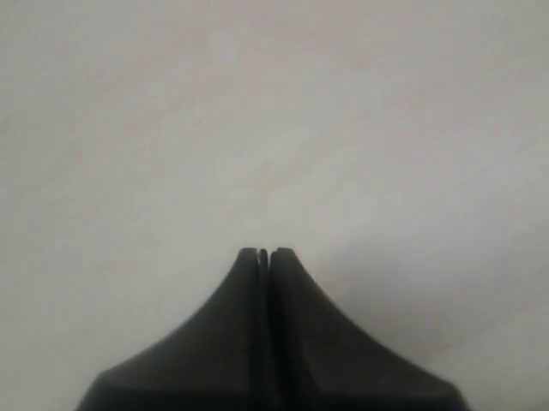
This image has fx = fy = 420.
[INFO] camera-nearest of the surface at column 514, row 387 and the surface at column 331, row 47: surface at column 514, row 387
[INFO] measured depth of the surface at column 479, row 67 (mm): 201
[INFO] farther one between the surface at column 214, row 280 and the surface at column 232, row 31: surface at column 232, row 31
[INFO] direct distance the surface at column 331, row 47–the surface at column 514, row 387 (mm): 176
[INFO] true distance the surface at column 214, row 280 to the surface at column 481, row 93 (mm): 155
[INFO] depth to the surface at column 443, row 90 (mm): 203
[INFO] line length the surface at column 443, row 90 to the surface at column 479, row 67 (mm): 19
